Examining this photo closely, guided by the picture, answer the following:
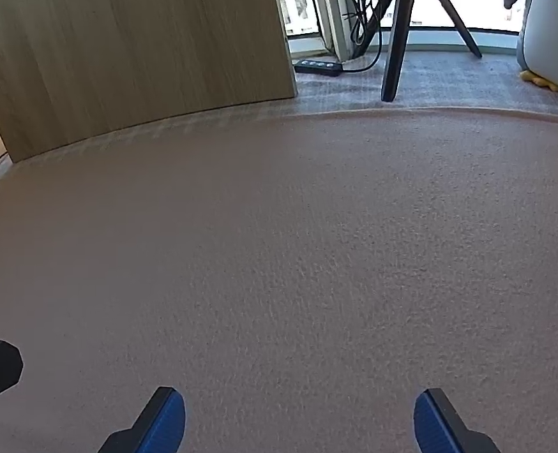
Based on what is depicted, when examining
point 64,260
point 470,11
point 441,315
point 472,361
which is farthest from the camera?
point 470,11

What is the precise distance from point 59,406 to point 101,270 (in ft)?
0.43

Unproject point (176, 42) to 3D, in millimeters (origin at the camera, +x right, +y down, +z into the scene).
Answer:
(-130, -238, 452)

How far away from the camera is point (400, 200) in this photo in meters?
0.31

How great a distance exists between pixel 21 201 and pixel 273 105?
1.286 feet

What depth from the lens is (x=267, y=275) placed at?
0.934ft

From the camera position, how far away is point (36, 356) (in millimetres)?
289

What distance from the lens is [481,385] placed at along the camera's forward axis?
0.625 feet

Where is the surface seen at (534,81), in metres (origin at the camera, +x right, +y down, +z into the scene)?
(0.317, -0.200, 0.404)

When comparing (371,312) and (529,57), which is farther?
(529,57)

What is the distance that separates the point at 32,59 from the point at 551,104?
0.72m

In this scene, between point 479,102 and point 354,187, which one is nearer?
point 354,187

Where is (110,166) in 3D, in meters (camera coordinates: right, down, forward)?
(-0.217, -0.084, 0.476)

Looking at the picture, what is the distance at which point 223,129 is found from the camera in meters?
0.46

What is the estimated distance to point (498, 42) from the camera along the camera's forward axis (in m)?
0.47

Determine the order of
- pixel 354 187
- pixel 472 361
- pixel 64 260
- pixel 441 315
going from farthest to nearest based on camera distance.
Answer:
pixel 64 260 > pixel 354 187 > pixel 441 315 > pixel 472 361

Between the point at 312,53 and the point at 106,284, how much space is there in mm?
428

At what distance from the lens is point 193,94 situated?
49.4cm

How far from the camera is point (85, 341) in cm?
28.5

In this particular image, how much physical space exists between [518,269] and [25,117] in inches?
28.29

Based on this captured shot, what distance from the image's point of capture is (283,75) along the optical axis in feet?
1.50

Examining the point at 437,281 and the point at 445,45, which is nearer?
the point at 437,281

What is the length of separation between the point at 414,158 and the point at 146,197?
26.7 centimetres
